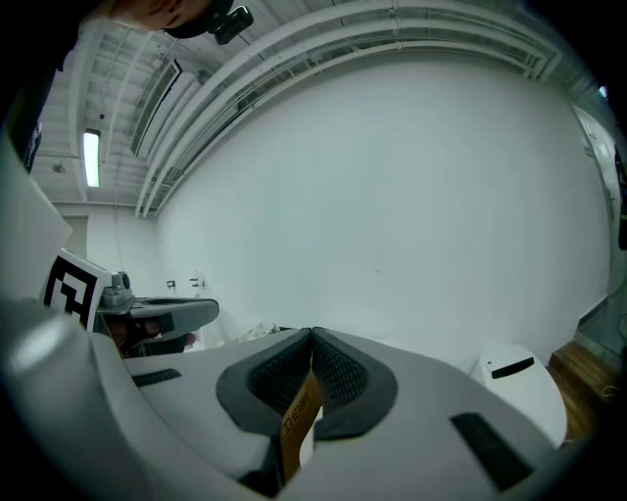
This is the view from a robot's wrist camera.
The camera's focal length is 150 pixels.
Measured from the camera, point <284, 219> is 92.1 centimetres away.
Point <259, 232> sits 100.8 centimetres from the camera.
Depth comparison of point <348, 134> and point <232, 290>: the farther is point <232, 290>.
